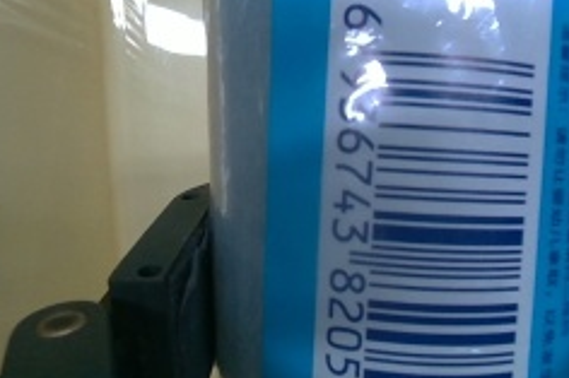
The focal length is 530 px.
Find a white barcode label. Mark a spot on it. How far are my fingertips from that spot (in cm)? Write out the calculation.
Where the fingertips would meet: at (379, 220), depth ~ 11.4 cm
White barcode label: at (440, 25), depth ~ 6.1 cm
Forward = object depth - fingertip depth = 6.1 - 11.4 = -5.3 cm
Right of the fingertips ~ 0.3 cm
Down from the fingertips ~ -2.6 cm
Straight-line distance = sqrt(forward**2 + right**2 + down**2) = sqrt((-5.3)**2 + 0.3**2 + (-2.6)**2) = 5.9 cm
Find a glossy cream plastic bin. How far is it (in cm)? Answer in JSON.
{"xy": [51, 78], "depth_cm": 22.2}
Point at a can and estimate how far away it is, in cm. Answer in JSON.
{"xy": [403, 58], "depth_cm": 6.1}
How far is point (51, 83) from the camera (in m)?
0.22
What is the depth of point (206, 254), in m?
0.08
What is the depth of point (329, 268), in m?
0.07
